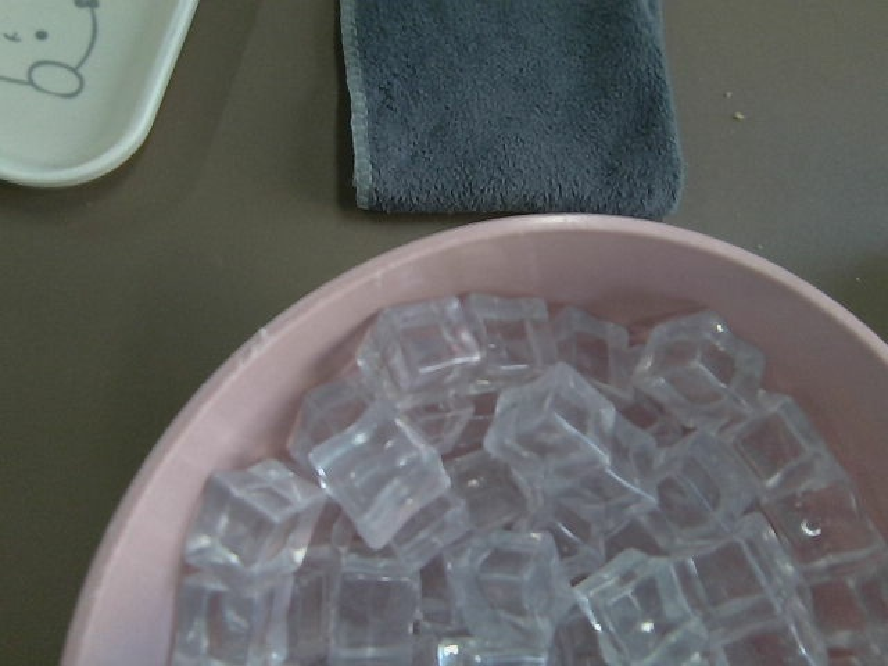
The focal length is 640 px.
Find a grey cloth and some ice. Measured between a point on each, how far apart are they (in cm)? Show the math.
Grey cloth: at (494, 104), depth: about 23.7 cm
Ice: at (257, 516), depth: about 15.2 cm
Gap in the image plane: about 14.2 cm
Depth gap = 23.7 - 15.2 = 8.5 cm
Straight-line distance = sqrt(gap in the image plane^2 + depth gap^2) = sqrt(14.2^2 + 8.5^2) = 16.5 cm
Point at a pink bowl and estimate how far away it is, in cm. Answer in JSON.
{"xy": [625, 269], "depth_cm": 15.4}
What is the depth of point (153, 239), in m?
0.221
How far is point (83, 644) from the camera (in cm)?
11.1
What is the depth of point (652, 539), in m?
0.172
